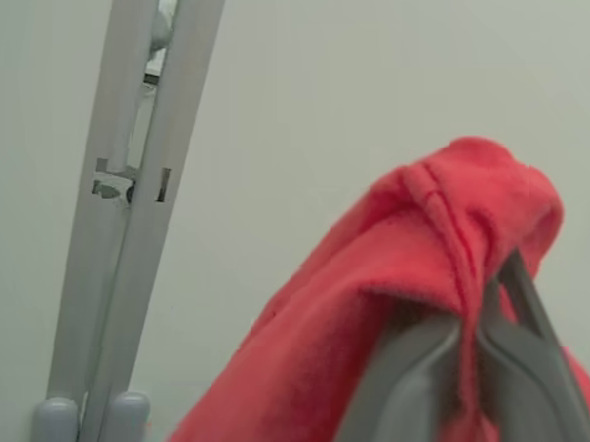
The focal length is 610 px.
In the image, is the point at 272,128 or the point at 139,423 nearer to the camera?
the point at 272,128

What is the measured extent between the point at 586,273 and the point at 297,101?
520 mm

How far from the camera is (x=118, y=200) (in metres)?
0.622

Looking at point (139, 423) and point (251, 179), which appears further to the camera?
point (139, 423)

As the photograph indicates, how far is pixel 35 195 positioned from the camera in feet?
1.955

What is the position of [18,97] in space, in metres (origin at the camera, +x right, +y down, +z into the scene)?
(-0.218, -0.101, 0.551)

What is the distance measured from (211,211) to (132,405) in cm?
23.6

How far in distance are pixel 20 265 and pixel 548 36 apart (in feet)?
1.894

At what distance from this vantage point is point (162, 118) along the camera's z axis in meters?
0.590

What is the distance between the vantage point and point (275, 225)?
0.671m

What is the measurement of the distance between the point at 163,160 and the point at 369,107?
204mm

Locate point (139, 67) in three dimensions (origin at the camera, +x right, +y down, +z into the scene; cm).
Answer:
(-12.9, -13.2, 56.4)

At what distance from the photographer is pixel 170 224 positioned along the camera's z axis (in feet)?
2.107

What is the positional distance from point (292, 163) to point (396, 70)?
0.470ft

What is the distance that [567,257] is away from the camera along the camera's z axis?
2.631ft

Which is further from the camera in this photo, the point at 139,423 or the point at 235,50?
the point at 139,423

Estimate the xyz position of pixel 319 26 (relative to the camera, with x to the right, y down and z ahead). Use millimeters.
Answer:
(23, -182, 577)

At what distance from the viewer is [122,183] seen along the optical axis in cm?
61.5

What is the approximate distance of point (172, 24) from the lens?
1.813ft

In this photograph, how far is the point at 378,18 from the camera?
0.583 metres

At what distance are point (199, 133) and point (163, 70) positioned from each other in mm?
66
